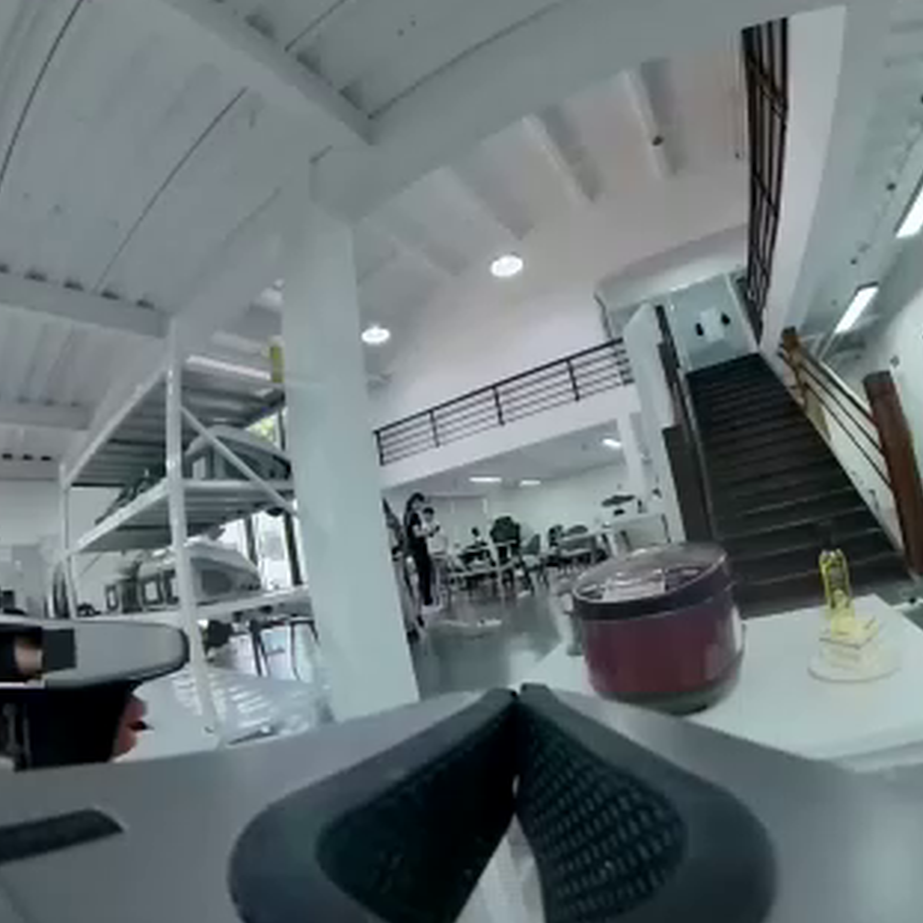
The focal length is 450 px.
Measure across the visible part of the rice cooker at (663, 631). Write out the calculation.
True span: about 24.5 cm
Endpoints: (578, 649), (738, 616)
Span in pixels = sqrt((738 - 578)^2 + (649 - 616)^2) = 163 px
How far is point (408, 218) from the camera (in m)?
6.655
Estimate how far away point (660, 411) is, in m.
3.093
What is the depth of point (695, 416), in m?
5.365
